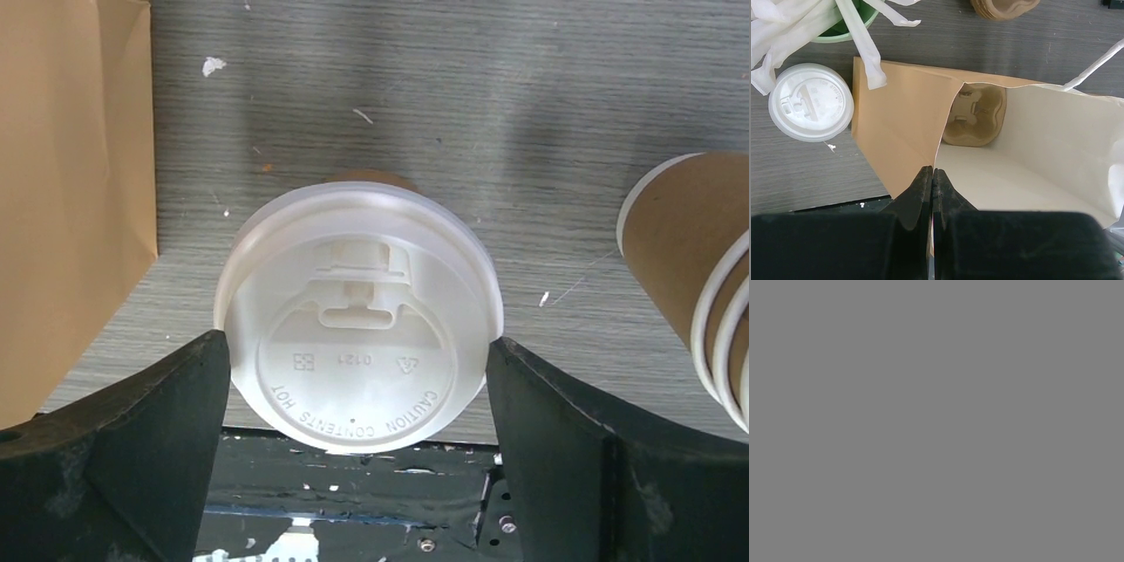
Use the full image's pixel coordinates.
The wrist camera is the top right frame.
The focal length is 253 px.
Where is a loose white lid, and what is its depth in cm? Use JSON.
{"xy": [811, 102], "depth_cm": 30.6}
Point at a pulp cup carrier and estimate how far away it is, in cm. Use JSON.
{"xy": [974, 114], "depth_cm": 38.6}
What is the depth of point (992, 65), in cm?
44.4
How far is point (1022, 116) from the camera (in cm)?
33.7
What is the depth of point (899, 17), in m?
0.167
